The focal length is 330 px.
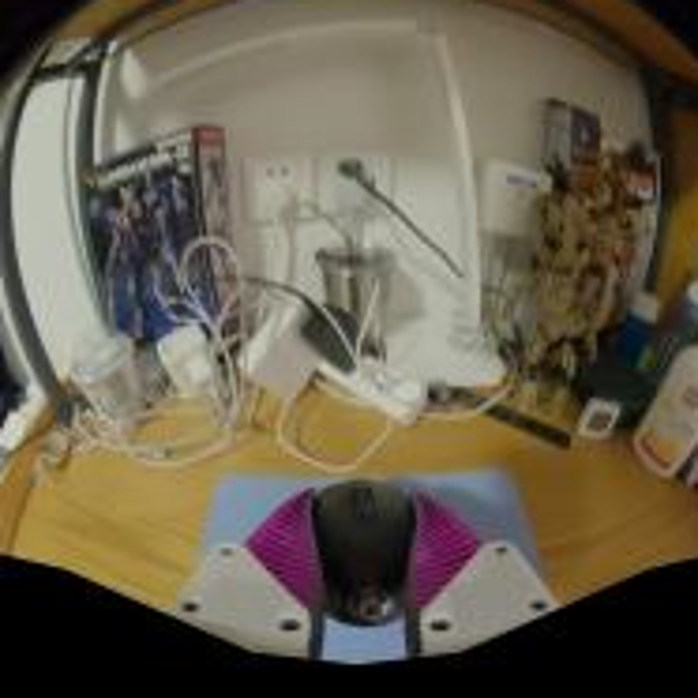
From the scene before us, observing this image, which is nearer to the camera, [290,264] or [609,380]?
[609,380]

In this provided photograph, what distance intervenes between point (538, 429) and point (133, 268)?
0.516m

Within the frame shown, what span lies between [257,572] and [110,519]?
25.3 centimetres

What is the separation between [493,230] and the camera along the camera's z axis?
34.6cm

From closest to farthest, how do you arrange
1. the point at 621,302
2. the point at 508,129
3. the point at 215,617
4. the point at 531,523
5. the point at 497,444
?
the point at 215,617, the point at 531,523, the point at 497,444, the point at 508,129, the point at 621,302

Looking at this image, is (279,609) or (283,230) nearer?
(279,609)

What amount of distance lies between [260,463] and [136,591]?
0.573 ft

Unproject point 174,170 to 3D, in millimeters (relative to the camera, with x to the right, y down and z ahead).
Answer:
(-193, -200, 285)

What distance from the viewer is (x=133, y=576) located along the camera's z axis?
17.0cm

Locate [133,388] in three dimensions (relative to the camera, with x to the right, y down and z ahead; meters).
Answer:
(-0.253, 0.042, 0.322)

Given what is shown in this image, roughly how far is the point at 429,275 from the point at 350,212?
13.7cm

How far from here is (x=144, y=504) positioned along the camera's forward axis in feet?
0.768

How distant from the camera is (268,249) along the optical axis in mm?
415

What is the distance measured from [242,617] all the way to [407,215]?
0.417 metres

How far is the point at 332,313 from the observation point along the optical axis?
0.305 m

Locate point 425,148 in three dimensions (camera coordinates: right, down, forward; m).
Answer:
(0.091, -0.247, 0.338)

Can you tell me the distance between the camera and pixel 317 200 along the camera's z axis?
0.380 metres

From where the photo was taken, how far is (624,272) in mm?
328

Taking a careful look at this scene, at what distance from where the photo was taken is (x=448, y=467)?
0.271 meters

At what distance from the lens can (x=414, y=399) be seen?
295 mm

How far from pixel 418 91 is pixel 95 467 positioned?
57.3 centimetres

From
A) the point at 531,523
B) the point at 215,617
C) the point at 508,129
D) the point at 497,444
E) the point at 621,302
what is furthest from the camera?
the point at 621,302

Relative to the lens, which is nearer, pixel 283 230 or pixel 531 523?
pixel 531 523
